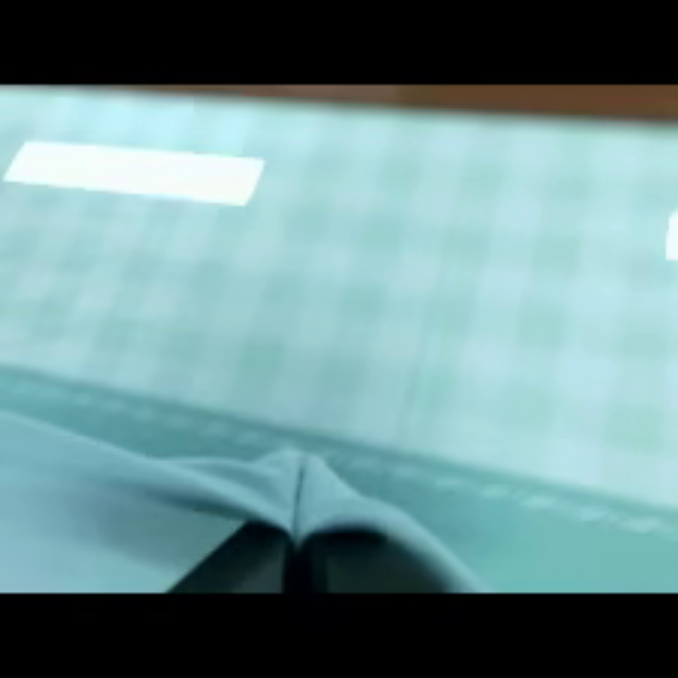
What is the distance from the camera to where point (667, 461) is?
516 mm

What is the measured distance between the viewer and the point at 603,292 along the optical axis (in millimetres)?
582

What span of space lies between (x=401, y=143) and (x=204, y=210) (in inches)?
8.22

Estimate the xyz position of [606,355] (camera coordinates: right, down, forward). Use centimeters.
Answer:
(25.3, -1.7, 56.2)

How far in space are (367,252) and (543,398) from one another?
0.207 m

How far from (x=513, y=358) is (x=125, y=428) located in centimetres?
34.5

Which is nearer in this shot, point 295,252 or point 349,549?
point 349,549

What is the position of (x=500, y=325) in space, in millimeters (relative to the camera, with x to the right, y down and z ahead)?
(177, -44, 594)

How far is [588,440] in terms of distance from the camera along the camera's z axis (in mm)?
537

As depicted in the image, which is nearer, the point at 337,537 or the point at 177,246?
the point at 337,537

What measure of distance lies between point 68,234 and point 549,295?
488 mm

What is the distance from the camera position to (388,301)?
62.5 cm

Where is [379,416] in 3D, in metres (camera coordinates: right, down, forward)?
(0.072, 0.033, 0.583)

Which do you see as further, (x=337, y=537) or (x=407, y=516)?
(x=407, y=516)

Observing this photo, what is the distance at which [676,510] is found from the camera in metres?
0.499

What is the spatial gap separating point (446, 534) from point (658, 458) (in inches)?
6.55

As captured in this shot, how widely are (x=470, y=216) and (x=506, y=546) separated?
0.301 metres

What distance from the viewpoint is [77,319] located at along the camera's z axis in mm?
692

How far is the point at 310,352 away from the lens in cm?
62.1

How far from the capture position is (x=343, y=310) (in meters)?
0.631

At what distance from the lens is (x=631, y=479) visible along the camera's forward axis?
0.517m
